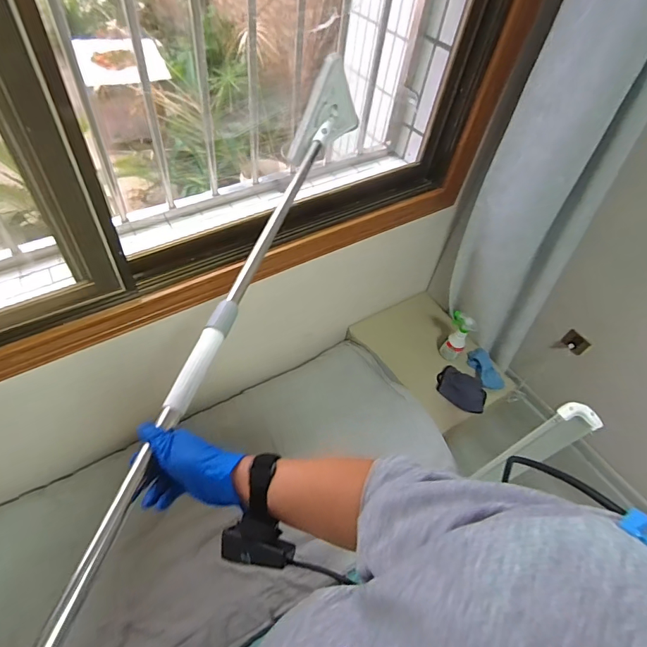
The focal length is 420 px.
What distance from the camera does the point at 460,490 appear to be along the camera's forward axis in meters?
0.313

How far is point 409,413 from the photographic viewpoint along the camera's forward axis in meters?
1.300

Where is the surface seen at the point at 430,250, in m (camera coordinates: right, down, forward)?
(0.383, -0.276, 1.531)

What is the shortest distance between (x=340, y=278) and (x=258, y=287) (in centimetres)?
30.0

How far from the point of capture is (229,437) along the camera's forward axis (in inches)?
47.63

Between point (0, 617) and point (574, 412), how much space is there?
1.278 m

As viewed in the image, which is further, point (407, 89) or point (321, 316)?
point (321, 316)

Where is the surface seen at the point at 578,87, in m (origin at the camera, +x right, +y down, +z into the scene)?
(0.550, -0.517, 0.899)

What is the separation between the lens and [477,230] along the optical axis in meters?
1.312

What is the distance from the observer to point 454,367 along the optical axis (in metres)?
1.500

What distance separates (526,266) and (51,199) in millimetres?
1240

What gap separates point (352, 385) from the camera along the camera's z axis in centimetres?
131.0

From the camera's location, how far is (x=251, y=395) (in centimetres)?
128.5

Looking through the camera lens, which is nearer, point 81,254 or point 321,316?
point 81,254

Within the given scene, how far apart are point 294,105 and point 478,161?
56.1 cm

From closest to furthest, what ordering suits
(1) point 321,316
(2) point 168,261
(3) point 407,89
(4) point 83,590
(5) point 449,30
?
1. (4) point 83,590
2. (2) point 168,261
3. (5) point 449,30
4. (3) point 407,89
5. (1) point 321,316

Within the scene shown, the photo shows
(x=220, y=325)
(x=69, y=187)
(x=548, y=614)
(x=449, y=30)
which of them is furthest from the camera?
(x=449, y=30)

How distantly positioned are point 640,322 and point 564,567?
1510 millimetres

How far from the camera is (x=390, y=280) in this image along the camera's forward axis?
1571 millimetres

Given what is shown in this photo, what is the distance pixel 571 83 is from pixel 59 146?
102.0 centimetres

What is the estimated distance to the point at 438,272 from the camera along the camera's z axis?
5.180ft

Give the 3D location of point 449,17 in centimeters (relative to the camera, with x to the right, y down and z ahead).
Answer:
(31.8, -78.5, 102.9)

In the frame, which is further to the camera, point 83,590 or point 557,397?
point 557,397
